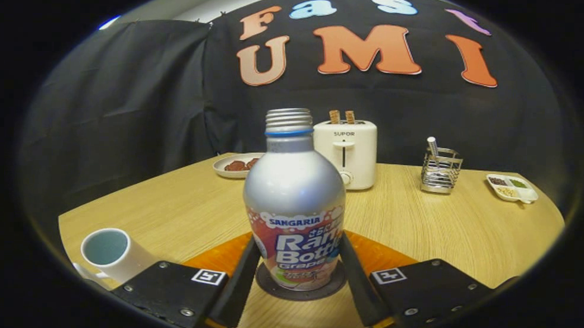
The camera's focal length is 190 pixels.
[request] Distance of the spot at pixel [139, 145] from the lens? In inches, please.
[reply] 25.2
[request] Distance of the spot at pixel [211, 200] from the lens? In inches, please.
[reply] 16.0
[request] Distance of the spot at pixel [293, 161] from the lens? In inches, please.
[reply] 4.1
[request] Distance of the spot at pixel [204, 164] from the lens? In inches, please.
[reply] 29.3
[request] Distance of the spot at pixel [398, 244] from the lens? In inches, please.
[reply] 9.0
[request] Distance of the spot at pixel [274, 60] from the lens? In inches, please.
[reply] 28.6
